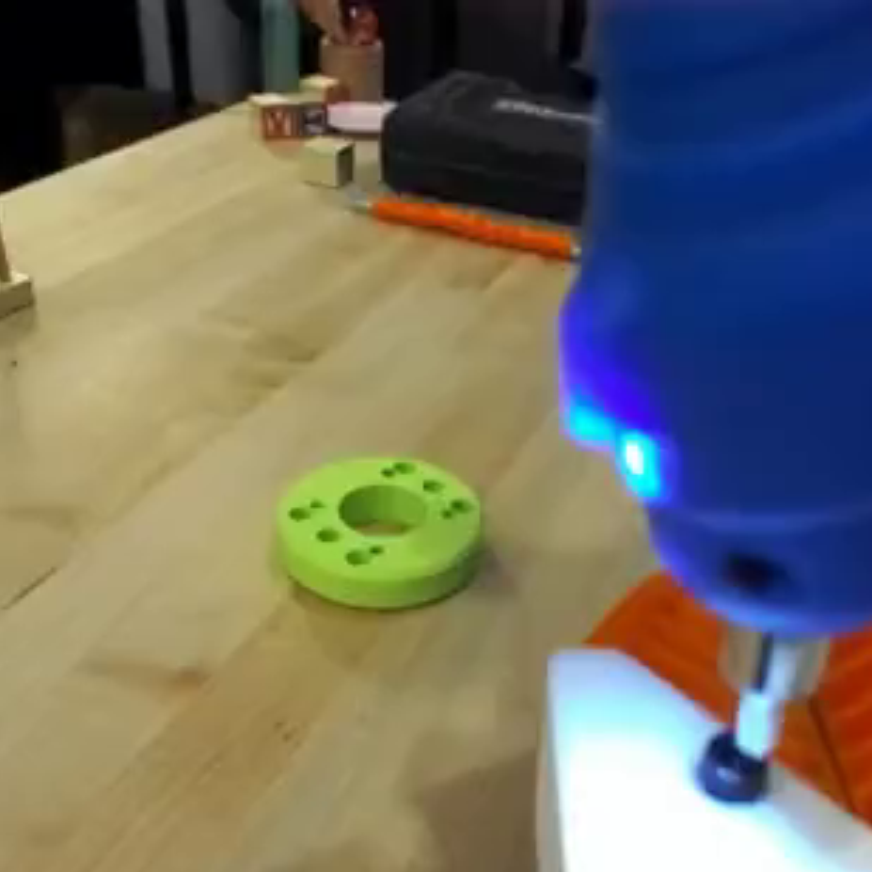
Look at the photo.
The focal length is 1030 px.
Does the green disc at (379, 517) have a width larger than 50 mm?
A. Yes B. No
A
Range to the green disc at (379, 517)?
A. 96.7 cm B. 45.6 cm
B
